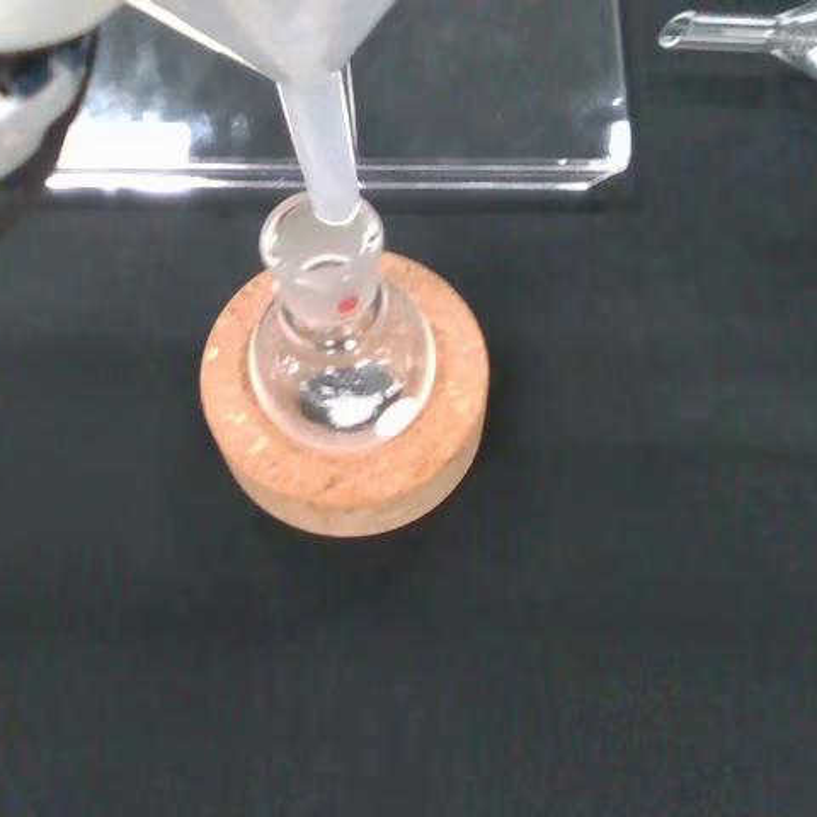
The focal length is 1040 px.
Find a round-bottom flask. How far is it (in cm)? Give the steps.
Location: (341, 349)
Opposite edges: (263, 317), (430, 334)
Size in pixels = √((430 − 263)² + (334 − 317)²) = 168 px
Actual size ≈ 4.5 cm
Depth = focal length × actual size / size in pixels = 1040 × 4.5 / 168 = 27.9 cm
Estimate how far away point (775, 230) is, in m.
0.327
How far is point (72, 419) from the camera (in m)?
0.310
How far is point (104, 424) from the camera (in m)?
0.309
